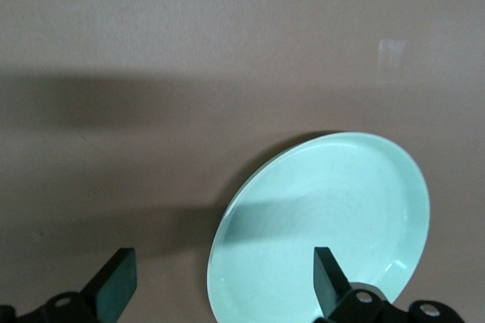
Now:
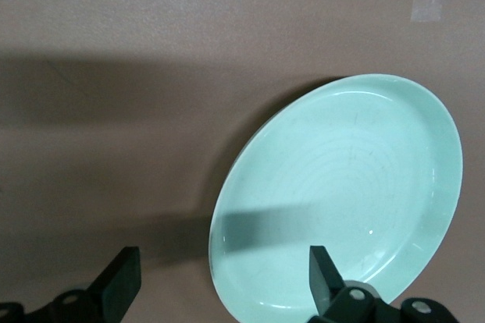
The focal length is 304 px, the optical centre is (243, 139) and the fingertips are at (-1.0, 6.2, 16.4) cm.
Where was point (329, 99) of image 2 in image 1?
[309, 150]
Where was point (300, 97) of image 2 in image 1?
[283, 151]
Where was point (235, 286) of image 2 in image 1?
[230, 308]
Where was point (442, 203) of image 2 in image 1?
[414, 233]
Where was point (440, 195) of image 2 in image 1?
[412, 228]
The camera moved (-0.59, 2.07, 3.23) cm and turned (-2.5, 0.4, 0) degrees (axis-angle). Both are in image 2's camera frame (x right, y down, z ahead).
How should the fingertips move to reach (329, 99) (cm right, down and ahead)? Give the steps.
Match in image 1: (309, 150)
Lens distortion: small
With the camera's turn undone = (309, 150) rotated by (2.5, -0.4, 0) degrees = (307, 137)
Parallax in y = 137 - 99 = 38 px
Pixels from centre = 137 - 139 = -2 px
Depth = (focal length * move down - pixels from centre * move ahead) / parallax = (304 * 2.07 - (-2) * 3.23) / 38 = (629.28 - (-6.46)) / 38 = 635.74 / 38 = 16.7 cm
Right of the camera = (x - centre x) * depth / focal length = (329 - 243) * 16.7 / 304 = 4.7 cm
Down from the camera = (y - centre y) * depth / focal length = (99 - 139) * 16.7 / 304 = -2.2 cm
From the fingertips = (right, down, depth) - fingertips = (4.7, -2.2, 16.7) - (-1.0, 6.2, 16.4) = (5.7, -8.4, 0.3) cm
Would closing now pinch that exact spot? no
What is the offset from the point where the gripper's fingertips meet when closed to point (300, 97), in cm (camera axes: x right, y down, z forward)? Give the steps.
Match in image 1: (283, 151)
Lens distortion: small
With the camera's turn undone = (283, 151) rotated by (2.5, -0.4, 0) degrees = (281, 138)
Parallax in y = 138 - 97 = 41 px
Pixels from centre = 138 - 139 = -1 px
Depth = (focal length * move down - pixels from centre * move ahead) / parallax = (304 * 2.07 - (-1) * 3.23) / 41 = (629.28 - (-3.23)) / 41 = 632.51 / 41 = 15.4 cm
Right of the camera = (x - centre x) * depth / focal length = (300 - 243) * 15.4 / 304 = 2.9 cm
Down from the camera = (y - centre y) * depth / focal length = (97 - 139) * 15.4 / 304 = -2.1 cm
From the fingertips = (right, down, depth) - fingertips = (2.9, -2.1, 15.4) - (-1.0, 6.2, 16.4) = (3.9, -8.3, -1.0) cm
Would closing now pinch that exact spot? no
